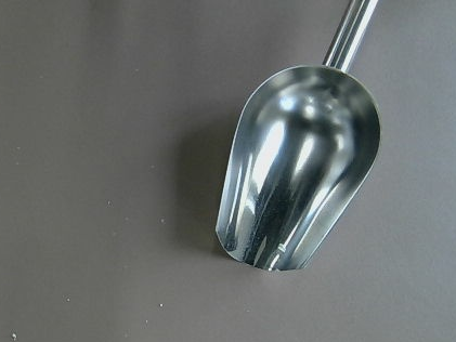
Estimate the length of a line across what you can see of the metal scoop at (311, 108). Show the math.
Real size ≈ 8.7 cm
Edge pixels: (254, 93), (379, 126)
Apparent size = √((379 - 254)² + (126 - 93)²) = 129 px
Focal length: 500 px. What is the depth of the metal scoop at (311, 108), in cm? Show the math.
Depth = focal length × real size / apparent size = 500 × 8.7 / 129 = 33.7 cm
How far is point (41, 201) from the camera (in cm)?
38.5
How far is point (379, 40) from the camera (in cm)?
38.7
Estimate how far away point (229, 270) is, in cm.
37.7
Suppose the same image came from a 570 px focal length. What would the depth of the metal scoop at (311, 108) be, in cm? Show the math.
Depth = focal length × real size / apparent size = 570 × 8.7 / 129 = 38.4 cm
